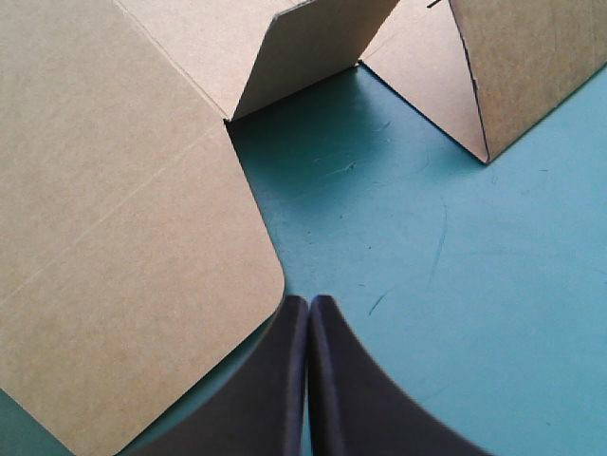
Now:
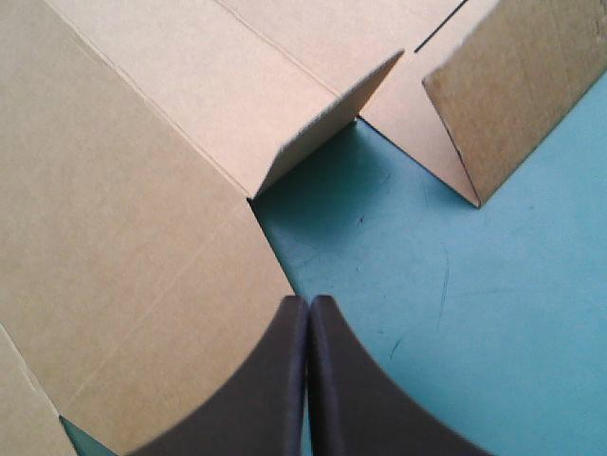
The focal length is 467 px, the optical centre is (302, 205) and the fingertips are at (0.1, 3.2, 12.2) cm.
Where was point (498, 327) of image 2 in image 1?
[498, 291]
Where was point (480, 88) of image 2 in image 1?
[506, 13]
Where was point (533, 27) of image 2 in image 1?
out of view
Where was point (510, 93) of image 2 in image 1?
[536, 31]
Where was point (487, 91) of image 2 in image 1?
[513, 19]
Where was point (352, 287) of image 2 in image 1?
[332, 234]
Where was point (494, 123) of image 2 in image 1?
[515, 62]
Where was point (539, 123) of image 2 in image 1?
[560, 79]
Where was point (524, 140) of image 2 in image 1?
[543, 95]
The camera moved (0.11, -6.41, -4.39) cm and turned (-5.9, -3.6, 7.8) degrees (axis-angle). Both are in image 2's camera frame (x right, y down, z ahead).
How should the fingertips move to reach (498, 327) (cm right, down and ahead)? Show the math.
Match in image 1: (498, 291)
Lens distortion: small
Corrected for the turn = (498, 291) rotated by (5.9, 3.6, -7.8) degrees = (538, 214)
Shift in y = 214 - 327 = -113 px
Pixels from centre = 214 - 205 = 9 px
Depth = (focal length · move down - pixels from centre · move ahead) / shift = (467 · (-6.41) - 9 · (-4.39)) / (-113) = (-2993.47 - (-39.51)) / (-113) = -2953.96 / (-113) = 26.1 cm
Right of the camera ≈ 10.8 cm
Down from the camera ≈ 6.7 cm
Offset = (right, down, depth) - fingertips = (10.8, 6.7, 26.1) - (0.1, 3.2, 12.2) = (10.7, 3.5, 13.9) cm
Would closing now pinch that exact spot? no
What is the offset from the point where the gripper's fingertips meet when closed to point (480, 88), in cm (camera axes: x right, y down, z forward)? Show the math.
Match in image 1: (506, 13)
Lens distortion: small
Corrected for the turn = (506, 13) rotated by (5.9, 3.6, -7.8) degrees = (520, -83)
Shift in y = -83 - 88 = -171 px
Pixels from centre = -83 - 205 = -288 px
Depth = (focal length · move down - pixels from centre · move ahead) / shift = (467 · (-6.41) - (-288) · (-4.39)) / (-171) = (-2993.47 - 1264.32) / (-171) = -4257.79 / (-171) = 24.9 cm
Right of the camera = (x - centre x) · depth / focal length = (480 - 302) · 24.9 / 467 = 9.5 cm
Down from the camera = (y - centre y) · depth / focal length = (88 - 205) · 24.9 / 467 = -6.2 cm
Offset = (right, down, depth) - fingertips = (9.5, -6.2, 24.9) - (0.1, 3.2, 12.2) = (9.4, -9.4, 12.7) cm
Would closing now pinch that exact spot? no
